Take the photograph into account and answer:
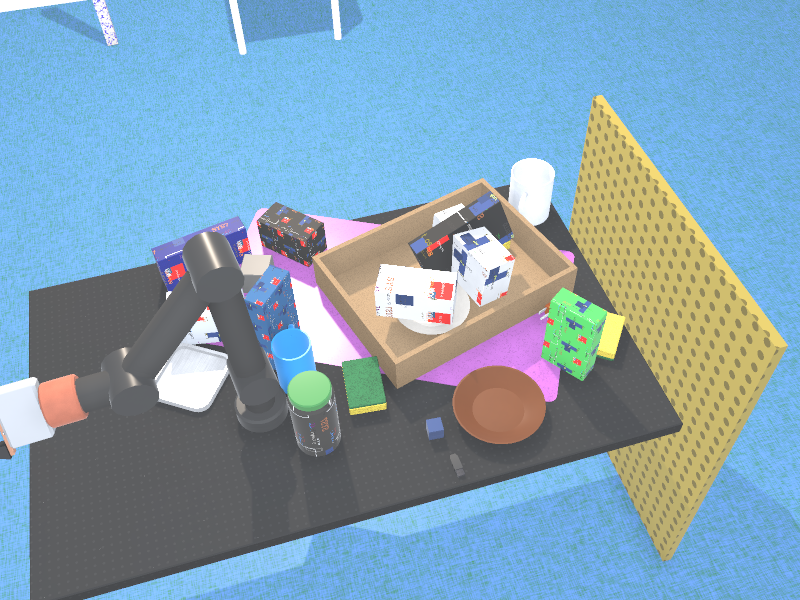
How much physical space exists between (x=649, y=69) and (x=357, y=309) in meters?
2.12

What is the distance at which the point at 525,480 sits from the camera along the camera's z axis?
81.20 inches

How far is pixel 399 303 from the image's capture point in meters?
1.48

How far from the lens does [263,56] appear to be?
3.26 meters

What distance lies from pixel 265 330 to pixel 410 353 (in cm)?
25.1

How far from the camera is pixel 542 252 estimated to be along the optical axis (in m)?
1.62

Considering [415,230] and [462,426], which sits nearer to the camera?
[462,426]

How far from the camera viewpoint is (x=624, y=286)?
1776 millimetres

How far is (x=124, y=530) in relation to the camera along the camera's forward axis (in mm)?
1323

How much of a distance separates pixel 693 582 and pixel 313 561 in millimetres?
868

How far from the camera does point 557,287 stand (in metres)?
1.56

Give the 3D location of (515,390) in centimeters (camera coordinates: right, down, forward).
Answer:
(20.3, 15.9, 146.4)

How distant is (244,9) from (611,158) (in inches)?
90.04

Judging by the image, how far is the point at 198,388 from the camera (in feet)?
4.89

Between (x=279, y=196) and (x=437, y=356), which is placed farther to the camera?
(x=279, y=196)

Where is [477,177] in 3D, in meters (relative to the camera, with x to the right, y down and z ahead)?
(0.258, -0.408, 2.779)

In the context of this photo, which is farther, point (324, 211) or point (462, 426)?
point (324, 211)
